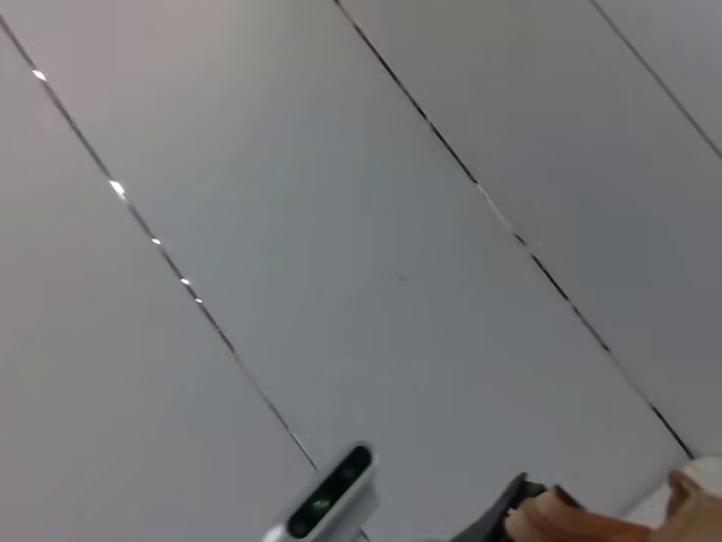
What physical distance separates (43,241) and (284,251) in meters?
0.30

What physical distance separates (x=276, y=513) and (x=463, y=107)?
0.60 metres

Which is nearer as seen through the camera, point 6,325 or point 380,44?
point 6,325

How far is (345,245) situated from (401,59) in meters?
0.28

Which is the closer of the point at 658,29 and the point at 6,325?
the point at 6,325

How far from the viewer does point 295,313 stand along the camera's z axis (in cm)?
89.9

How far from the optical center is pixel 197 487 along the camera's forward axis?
84.2 centimetres

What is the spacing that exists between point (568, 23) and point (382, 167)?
0.35 metres

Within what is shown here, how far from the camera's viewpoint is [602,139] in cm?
97.0

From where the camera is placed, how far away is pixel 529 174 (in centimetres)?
95.4

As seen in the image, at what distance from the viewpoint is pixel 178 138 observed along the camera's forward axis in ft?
3.06

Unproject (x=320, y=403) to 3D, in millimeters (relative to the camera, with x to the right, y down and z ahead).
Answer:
(-62, 168, 877)

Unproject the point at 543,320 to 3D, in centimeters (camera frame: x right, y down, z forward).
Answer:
(23.7, 6.4, 93.0)

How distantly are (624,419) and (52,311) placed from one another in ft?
2.46

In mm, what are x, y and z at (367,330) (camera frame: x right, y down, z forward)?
(-2, 76, 904)

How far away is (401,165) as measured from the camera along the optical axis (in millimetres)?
955

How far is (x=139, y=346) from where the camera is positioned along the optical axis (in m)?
0.87

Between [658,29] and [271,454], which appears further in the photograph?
[658,29]

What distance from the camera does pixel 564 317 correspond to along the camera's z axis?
0.93 meters

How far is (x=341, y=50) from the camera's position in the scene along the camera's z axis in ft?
3.21

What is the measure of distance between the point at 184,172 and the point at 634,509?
2.415 feet
